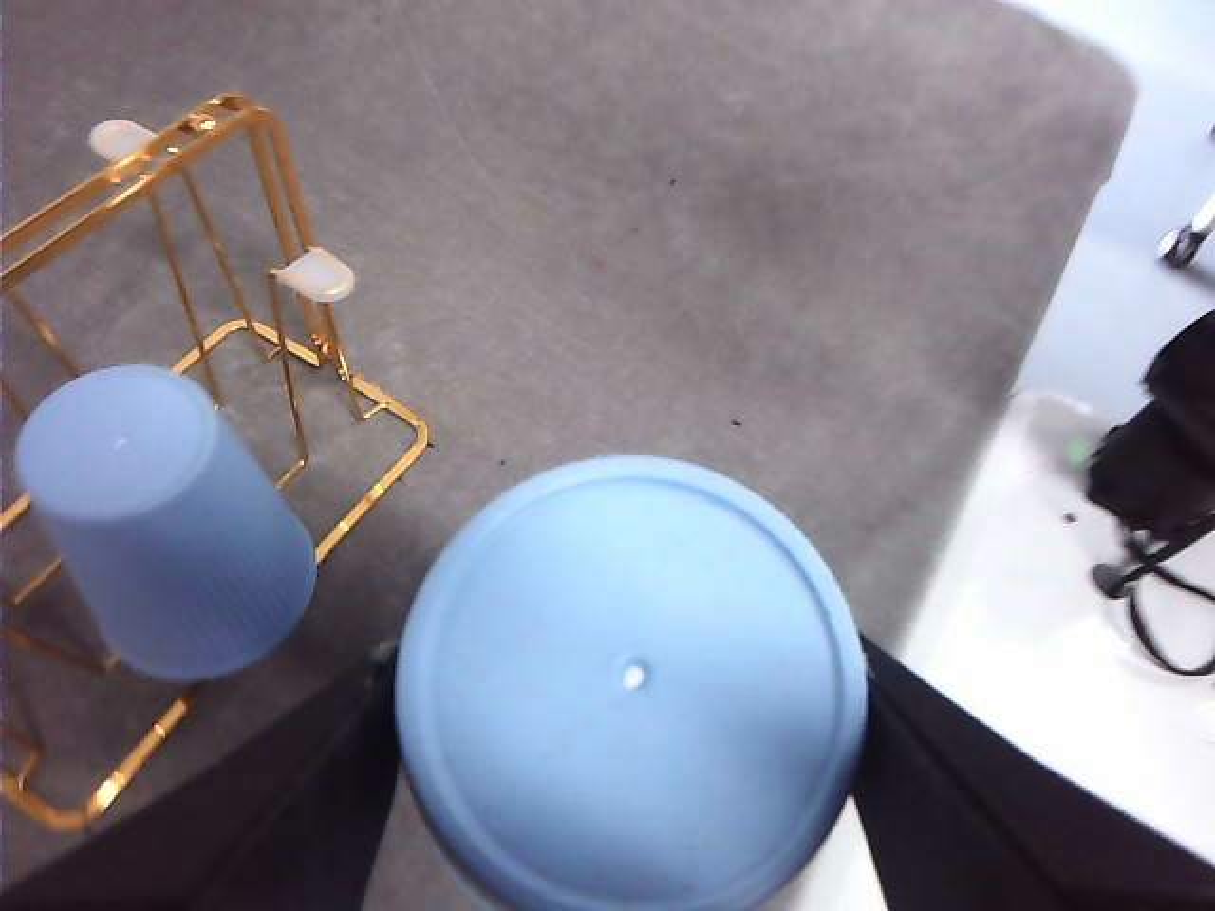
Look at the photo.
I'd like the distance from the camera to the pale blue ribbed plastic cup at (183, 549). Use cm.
around 27.7 centimetres
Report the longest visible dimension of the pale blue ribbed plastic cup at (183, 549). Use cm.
around 12.3 centimetres
